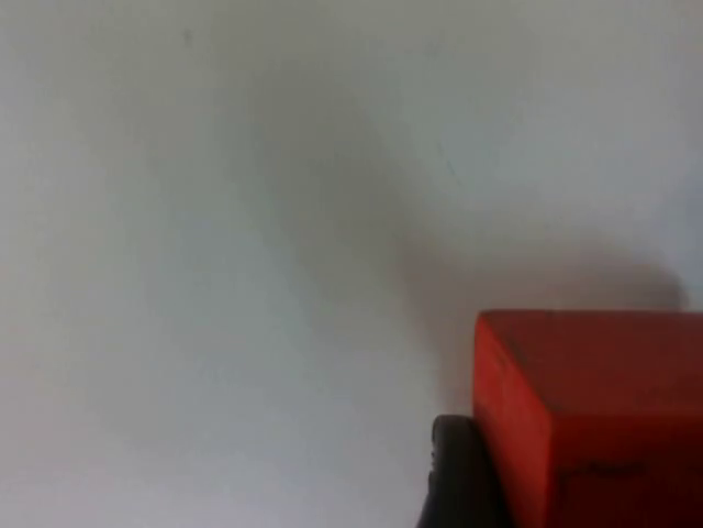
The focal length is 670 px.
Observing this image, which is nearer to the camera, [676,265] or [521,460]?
[521,460]

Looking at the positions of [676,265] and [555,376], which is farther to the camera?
[676,265]

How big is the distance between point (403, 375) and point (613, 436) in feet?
0.204

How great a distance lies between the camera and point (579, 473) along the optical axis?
0.256 ft

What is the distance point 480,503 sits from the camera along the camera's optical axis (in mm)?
86

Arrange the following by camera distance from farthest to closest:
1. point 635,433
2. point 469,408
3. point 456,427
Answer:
1. point 469,408
2. point 456,427
3. point 635,433

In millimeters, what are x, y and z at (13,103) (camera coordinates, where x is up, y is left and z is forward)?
(31, 62, 123)

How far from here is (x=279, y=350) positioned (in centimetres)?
13.5

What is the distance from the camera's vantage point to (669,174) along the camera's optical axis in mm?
125

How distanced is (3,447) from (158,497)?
3.3 centimetres

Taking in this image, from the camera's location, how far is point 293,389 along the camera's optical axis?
0.449ft

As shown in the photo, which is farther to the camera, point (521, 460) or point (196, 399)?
point (196, 399)

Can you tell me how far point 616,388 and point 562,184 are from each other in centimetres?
5.2

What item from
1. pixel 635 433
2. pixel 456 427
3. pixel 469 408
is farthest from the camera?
pixel 469 408

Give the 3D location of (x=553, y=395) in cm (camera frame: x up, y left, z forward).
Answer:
(-1.4, -2.4, 8.2)

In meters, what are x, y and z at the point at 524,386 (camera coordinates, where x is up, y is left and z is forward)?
(-0.014, -0.022, 0.088)

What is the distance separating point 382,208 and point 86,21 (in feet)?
0.203

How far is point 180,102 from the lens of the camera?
12.3 cm

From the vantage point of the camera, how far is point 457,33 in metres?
0.119

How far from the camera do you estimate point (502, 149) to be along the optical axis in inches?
4.89

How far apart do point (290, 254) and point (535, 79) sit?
0.180ft

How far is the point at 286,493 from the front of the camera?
143 millimetres
